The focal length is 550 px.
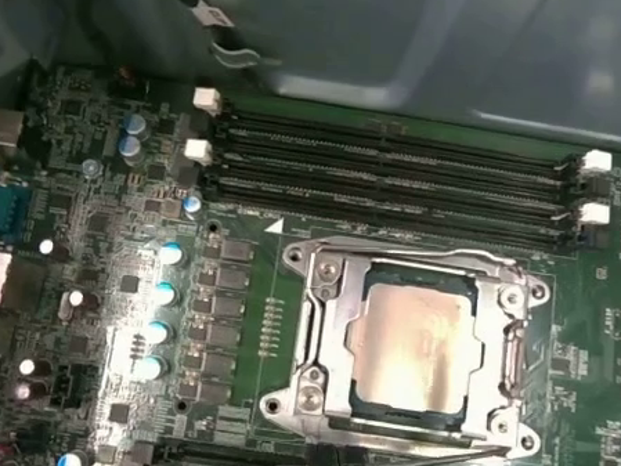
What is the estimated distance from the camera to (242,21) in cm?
18.5

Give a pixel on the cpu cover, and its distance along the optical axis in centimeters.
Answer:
(324, 335), 19.6 centimeters

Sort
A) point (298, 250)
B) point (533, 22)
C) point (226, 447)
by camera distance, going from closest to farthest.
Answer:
point (533, 22)
point (226, 447)
point (298, 250)

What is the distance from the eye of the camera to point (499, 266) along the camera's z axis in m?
0.21

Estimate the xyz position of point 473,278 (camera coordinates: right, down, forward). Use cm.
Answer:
(6.1, 1.7, 20.4)

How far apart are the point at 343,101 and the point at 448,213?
0.200 feet

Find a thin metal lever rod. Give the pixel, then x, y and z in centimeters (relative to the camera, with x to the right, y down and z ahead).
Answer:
(450, 459), at (5.0, 8.1, 19.3)

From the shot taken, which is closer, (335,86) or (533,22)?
(533,22)

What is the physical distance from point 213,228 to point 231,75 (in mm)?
60

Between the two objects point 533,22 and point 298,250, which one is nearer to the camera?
point 533,22

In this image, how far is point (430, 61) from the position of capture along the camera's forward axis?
18.8cm

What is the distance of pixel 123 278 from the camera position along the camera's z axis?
0.655 ft

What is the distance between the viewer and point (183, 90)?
0.22 meters

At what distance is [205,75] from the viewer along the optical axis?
0.22 metres

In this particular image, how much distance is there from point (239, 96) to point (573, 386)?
169 millimetres

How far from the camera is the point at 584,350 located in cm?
20.7

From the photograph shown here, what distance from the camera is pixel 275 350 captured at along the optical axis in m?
0.20

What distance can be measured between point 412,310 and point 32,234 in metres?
0.14

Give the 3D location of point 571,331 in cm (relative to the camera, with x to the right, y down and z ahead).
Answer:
(10.0, 3.7, 20.8)
